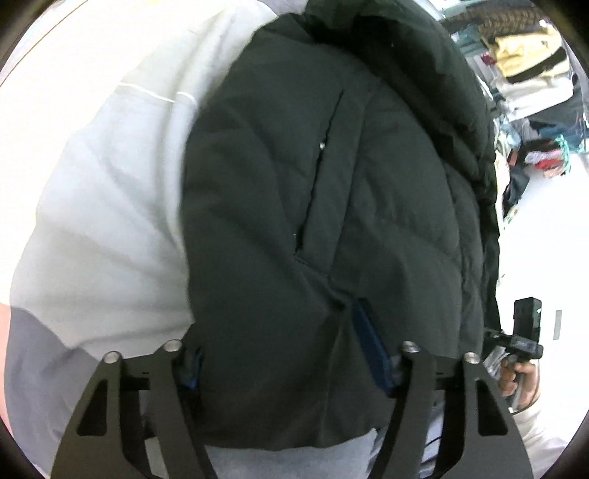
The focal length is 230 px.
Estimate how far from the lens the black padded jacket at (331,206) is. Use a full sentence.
In this image, the depth of the black padded jacket at (331,206) is roughly 133 millimeters.
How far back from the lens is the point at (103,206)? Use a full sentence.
The range from the camera to the point at (103,206) is 105 millimeters.
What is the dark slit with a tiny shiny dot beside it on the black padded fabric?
It looks like a pocket opening with a small snap fastener.
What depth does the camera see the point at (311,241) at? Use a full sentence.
Relative to the camera, the point at (311,241) sits at a depth of 121 millimeters.
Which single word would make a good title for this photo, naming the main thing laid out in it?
Jacket
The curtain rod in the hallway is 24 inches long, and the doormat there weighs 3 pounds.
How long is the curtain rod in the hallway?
The curtain rod in the hallway is 24 inches long.
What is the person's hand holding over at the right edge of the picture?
It is holding a black hand-held device.
